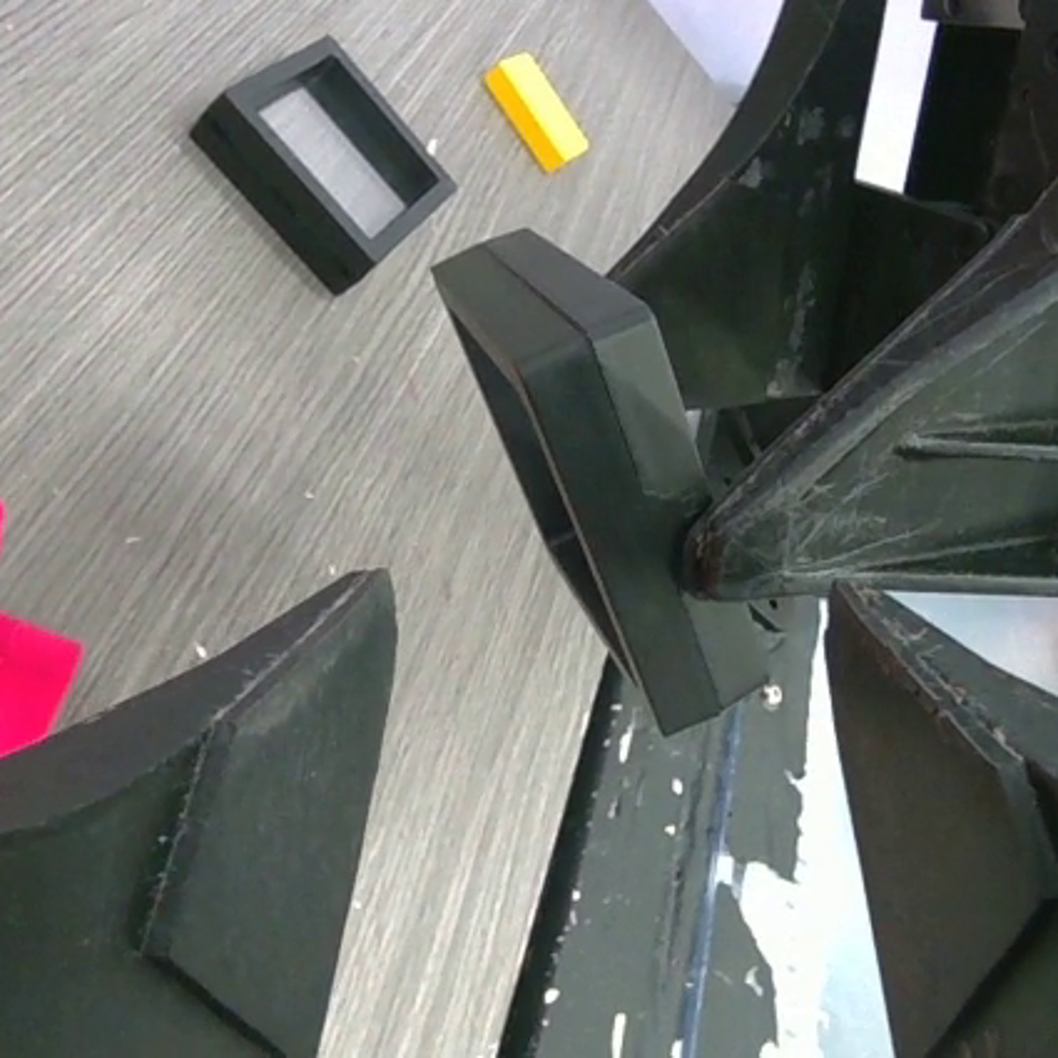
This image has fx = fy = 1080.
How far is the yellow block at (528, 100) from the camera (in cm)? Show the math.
True size ~ 5.1 cm
Endpoints: (502, 61), (569, 161)
Size in pixels = sqrt((569 - 502)**2 + (161 - 61)**2) = 120 px
Distance = focal length * true size / size in pixels = 1080 * 5.1 / 120 = 45.9 cm
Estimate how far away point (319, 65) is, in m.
0.37
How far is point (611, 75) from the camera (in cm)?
57.6
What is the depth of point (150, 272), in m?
0.31
